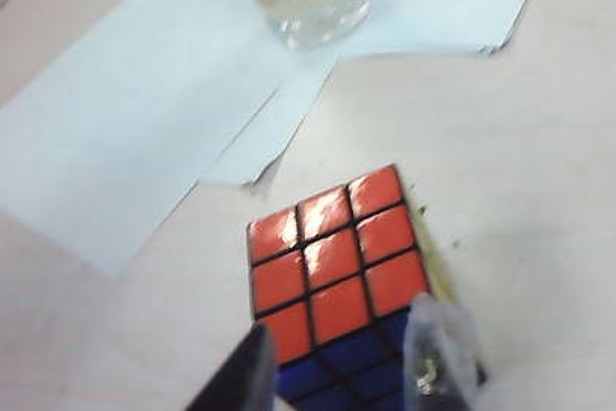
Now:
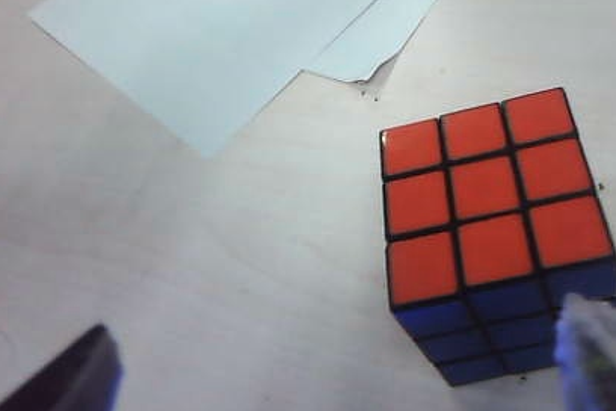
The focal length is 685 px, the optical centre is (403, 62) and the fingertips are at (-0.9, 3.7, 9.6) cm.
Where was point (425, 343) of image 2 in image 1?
[300, 404]
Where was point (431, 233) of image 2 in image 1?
[289, 305]
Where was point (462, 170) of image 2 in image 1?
[314, 247]
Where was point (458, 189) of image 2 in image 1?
[311, 264]
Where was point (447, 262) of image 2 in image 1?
[302, 327]
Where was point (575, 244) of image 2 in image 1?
[402, 292]
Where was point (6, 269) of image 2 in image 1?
out of view
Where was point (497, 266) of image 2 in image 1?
[341, 323]
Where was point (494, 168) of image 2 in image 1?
[339, 240]
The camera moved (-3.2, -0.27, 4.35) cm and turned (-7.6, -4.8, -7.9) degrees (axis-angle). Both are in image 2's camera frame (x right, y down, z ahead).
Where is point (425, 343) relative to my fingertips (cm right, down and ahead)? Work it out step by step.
In image 1: (300, 404)
Lens distortion: small
Without the rotation = (300, 404) rotated by (7.6, 4.8, 7.9) degrees = (325, 282)
Disparity in x = 325 - 425 = -100 px
Pixels from centre = 325 - 403 = -78 px
Depth = (focal length · move right - pixels from centre · move ahead) / disparity = (685 · (-3.2) - (-78) · 4.35) / (-100) = (-2192 - (-339.3)) / (-100) = -1852.7 / (-100) = 18.5 cm
Right of the camera = (x - centre x) · depth / focal length = (425 - 403) · 18.5 / 685 = 0.6 cm
Down from the camera = (y - centre y) · depth / focal length = (343 - 62) · 18.5 / 685 = 7.6 cm
From the fingertips = (right, down, depth) - fingertips = (0.6, 7.6, 18.5) - (-0.9, 3.7, 9.6) = (1.5, 3.9, 8.9) cm
Is that point where the fingertips would close? no
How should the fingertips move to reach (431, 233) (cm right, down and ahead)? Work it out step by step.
In image 1: (289, 305)
Lens distortion: small
Without the rotation = (289, 305) rotated by (7.6, 4.8, 7.9) degrees = (326, 192)
Disparity in x = 326 - 431 = -105 px
Pixels from centre = 326 - 403 = -77 px
Depth = (focal length · move right - pixels from centre · move ahead) / disparity = (685 · (-3.2) - (-77) · 4.35) / (-105) = (-2192 - (-334.95)) / (-105) = -1857.05 / (-105) = 17.7 cm
Right of the camera = (x - centre x) · depth / focal length = (431 - 403) · 17.7 / 685 = 0.7 cm
Down from the camera = (y - centre y) · depth / focal length = (233 - 62) · 17.7 / 685 = 4.4 cm
From the fingertips = (right, down, depth) - fingertips = (0.7, 4.4, 17.7) - (-0.9, 3.7, 9.6) = (1.6, 0.7, 8.1) cm
Is that point where the fingertips would close? no
